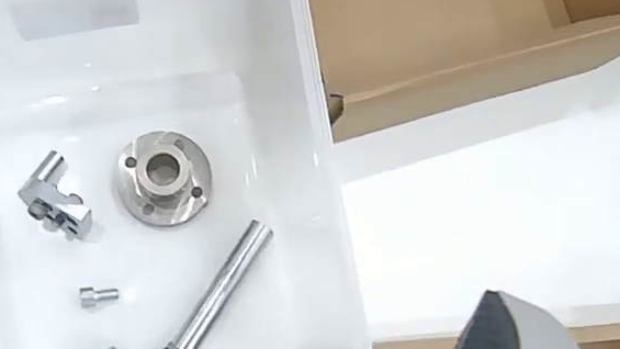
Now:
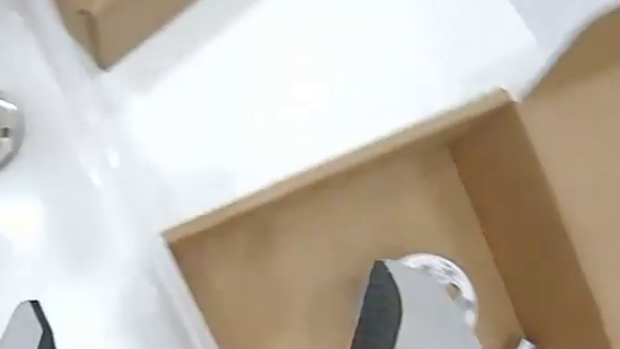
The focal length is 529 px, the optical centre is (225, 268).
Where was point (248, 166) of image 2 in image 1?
[432, 290]
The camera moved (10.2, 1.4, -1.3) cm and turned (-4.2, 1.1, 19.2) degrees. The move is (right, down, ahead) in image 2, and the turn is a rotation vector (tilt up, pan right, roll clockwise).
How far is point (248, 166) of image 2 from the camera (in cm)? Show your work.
In image 1: (432, 290)
Lens distortion: small
Without the rotation = (432, 290) rotated by (4.2, -1.1, -19.2) degrees = (411, 184)
Shift in x = 411 - 248 = 163 px
Pixels from centre = 411 - 225 = 186 px
Depth = (focal length * move right - pixels from centre * move ahead) / shift = (529 * 10.2 - 186 * (-1.3)) / 163 = (5395.8 - (-241.8)) / 163 = 5637.6 / 163 = 34.6 cm
